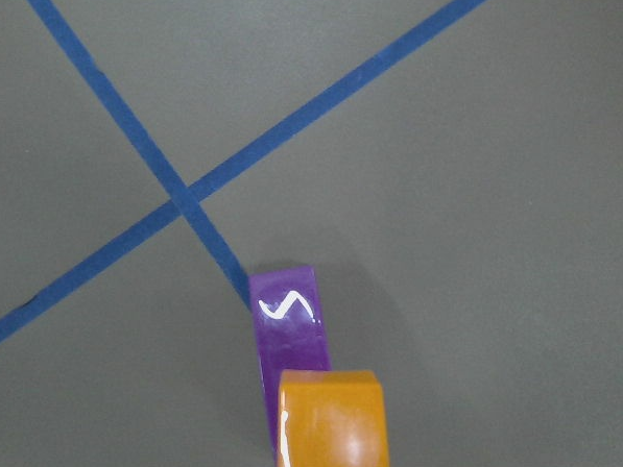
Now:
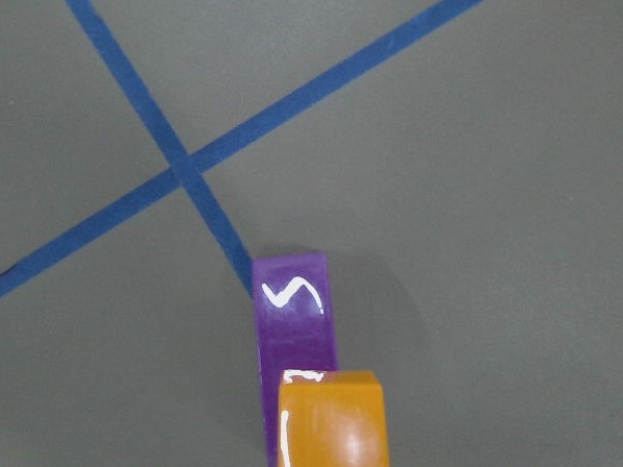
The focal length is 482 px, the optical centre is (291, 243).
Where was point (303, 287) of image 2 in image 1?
[294, 297]
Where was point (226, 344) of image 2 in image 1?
[230, 355]
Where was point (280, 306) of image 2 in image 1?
[277, 318]
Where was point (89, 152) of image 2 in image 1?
[97, 191]
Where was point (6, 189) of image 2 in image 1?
[25, 228]
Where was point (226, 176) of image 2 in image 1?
[221, 204]
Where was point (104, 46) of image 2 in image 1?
[106, 96]
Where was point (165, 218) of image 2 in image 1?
[168, 245]
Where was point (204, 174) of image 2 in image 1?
[201, 203]
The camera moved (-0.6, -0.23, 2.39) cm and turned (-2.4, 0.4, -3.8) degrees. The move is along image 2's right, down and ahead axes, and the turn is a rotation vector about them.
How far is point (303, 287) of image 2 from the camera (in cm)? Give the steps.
Same point in image 1: (294, 297)
Lens distortion: small
Corrected for the turn = (294, 297) rotated by (2.4, -0.4, 3.8) degrees = (288, 277)
Shift in x = 288 − 303 = -15 px
Pixels from centre = 288 − 291 = -3 px
Depth = (focal length × move right − pixels from centre × move ahead) ÷ shift = (482 × (-0.6) − (-3) × 2.39) ÷ (-15) = (-289.2 − (-7.17)) ÷ (-15) = -282.03 ÷ (-15) = 18.8 cm
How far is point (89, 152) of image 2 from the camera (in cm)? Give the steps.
Same point in image 1: (97, 191)
Lens distortion: small
Corrected for the turn = (97, 191) rotated by (2.4, -0.4, 3.8) degrees = (96, 157)
Shift in x = 96 − 89 = 7 px, too small to triangulate
Depth ≈ 21.8 cm
